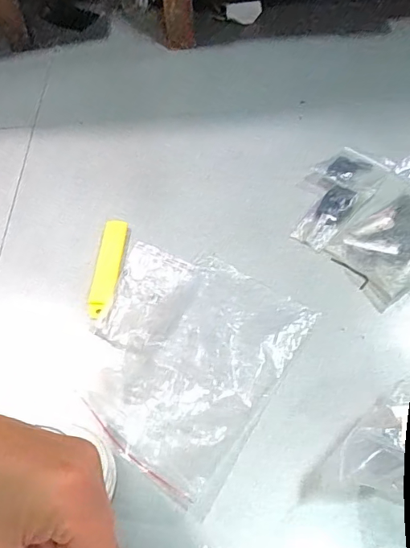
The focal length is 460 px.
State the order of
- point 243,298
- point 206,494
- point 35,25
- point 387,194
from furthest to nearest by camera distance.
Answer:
point 35,25
point 387,194
point 243,298
point 206,494

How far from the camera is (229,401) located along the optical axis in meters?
0.425

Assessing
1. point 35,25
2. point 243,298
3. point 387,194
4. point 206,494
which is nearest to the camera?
point 206,494

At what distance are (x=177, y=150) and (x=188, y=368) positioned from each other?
346 millimetres

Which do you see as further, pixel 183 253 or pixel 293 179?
pixel 293 179

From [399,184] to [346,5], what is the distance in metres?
0.441

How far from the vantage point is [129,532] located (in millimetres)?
370

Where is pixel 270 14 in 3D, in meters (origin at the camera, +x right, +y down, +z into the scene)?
(0.118, -0.466, 0.841)

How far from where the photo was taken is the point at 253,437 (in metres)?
0.409

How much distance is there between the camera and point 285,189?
589mm

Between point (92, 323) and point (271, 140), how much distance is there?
0.364 meters

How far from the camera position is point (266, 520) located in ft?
1.215

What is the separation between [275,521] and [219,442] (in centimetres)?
7.6

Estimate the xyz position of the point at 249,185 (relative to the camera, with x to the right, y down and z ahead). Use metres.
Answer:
(0.058, -0.115, 0.605)

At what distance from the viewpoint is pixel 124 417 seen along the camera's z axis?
1.377 ft

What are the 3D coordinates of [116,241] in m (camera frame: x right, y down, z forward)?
(-0.102, -0.037, 0.535)

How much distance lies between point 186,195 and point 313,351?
0.268m

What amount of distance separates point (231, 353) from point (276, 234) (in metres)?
0.165

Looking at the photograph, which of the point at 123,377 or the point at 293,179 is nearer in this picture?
the point at 123,377

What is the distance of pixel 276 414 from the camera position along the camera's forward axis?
0.419 meters

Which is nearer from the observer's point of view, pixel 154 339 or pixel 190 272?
pixel 154 339

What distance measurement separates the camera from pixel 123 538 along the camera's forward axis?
0.368 m

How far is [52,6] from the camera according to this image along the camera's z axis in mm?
849
